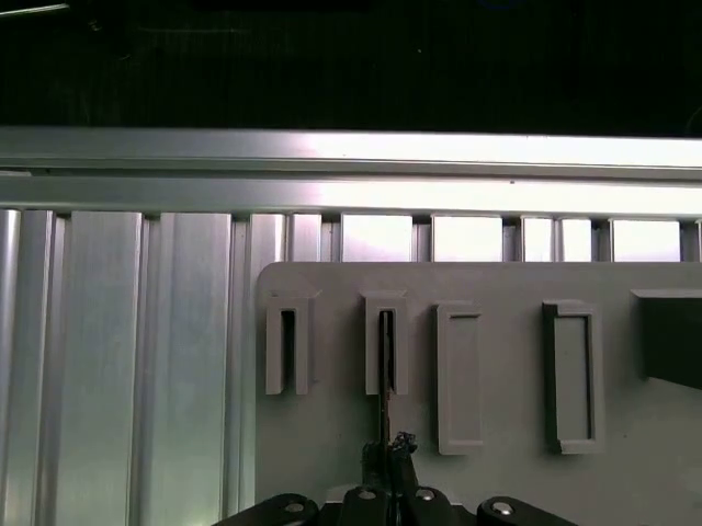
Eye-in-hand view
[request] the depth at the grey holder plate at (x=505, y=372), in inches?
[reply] 7.1
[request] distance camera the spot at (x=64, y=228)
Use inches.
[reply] 7.4
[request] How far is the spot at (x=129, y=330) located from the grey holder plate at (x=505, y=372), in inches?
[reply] 6.3
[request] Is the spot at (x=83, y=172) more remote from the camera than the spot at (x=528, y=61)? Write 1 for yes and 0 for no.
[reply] 0
